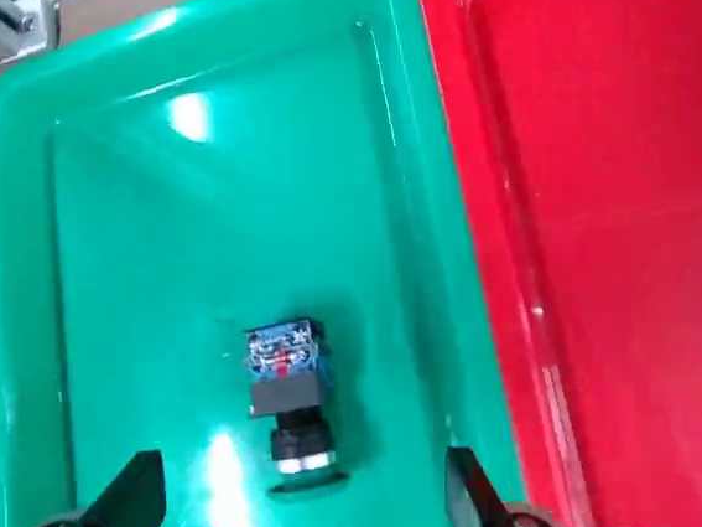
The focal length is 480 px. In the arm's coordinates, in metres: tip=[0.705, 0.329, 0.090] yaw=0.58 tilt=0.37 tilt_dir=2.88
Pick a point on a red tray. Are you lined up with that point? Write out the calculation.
Red tray: pixel (586, 91)
Where the gripper would land: (360, 421)
Gap right in the picture ~ 0.114 m
Gap up in the picture ~ 0.155 m
Picture right, in the arm's axes = (cos(yaw), sin(yaw)) = (cos(0.58), sin(0.58)) = (0.836, 0.548)
Picture up, in the arm's axes = (-sin(yaw), cos(yaw)) = (-0.548, 0.836)
Move = gap right * picture right + gap up * picture up = 0.114 * (0.836, 0.548) + 0.155 * (-0.548, 0.836) = (0.010, 0.192) m
Target = tip + move = (0.705, 0.329) + (0.010, 0.192) = (0.715, 0.521) m
Length of the move = sqrt(0.010**2 + 0.192**2) = 0.192 m
Lined up (within 0.02 m)? 0.192 >= 0.02, so no
